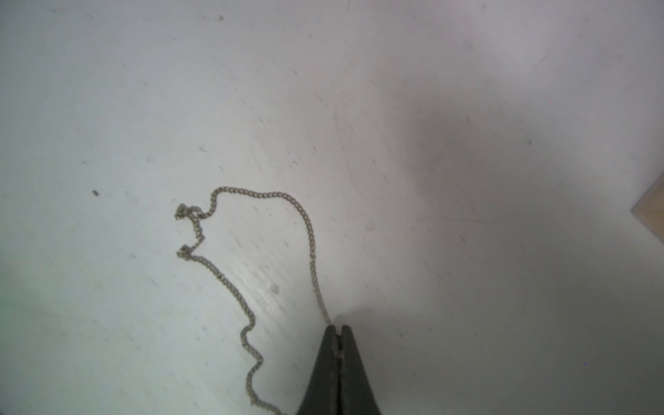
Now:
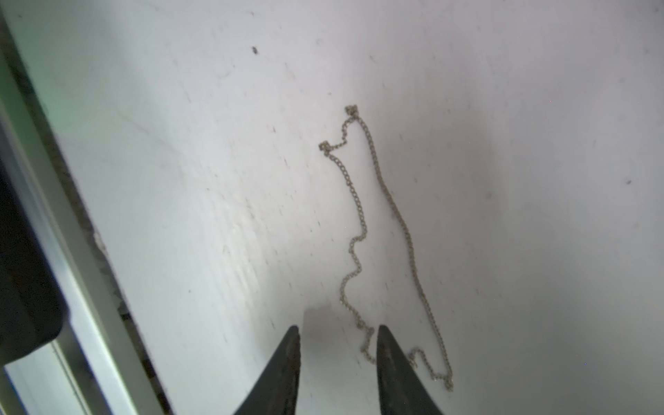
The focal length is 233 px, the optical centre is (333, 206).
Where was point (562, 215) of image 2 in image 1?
[465, 212]
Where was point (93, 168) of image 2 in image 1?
out of view
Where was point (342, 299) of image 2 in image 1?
[254, 398]
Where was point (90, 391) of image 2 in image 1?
out of view
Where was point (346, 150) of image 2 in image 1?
[206, 246]
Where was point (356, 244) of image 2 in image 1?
[248, 335]
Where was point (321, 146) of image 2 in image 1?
[180, 253]
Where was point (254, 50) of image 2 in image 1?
[95, 193]
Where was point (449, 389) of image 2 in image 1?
out of view
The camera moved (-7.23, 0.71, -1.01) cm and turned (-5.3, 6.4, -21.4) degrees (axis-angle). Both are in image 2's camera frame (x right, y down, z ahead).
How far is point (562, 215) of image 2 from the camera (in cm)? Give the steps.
Same point in image 1: (465, 212)
Lens distortion: small
Without the rotation = (465, 212) rotated by (5.3, -6.4, 21.4) degrees = (426, 232)
Parallax in x = 426 − 562 = -136 px
Pixels from centre = 426 − 333 = 93 px
Depth = (focal length × move right − pixels from centre × move ahead) / parallax = (233 × (-7.23) − 93 × (-1.01)) / (-136) = (-1684.59 − (-93.93)) / (-136) = -1590.66 / (-136) = 11.7 cm
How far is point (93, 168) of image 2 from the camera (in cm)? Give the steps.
Same point in image 1: out of view, so can't triangulate
Depth ≈ 9.5 cm
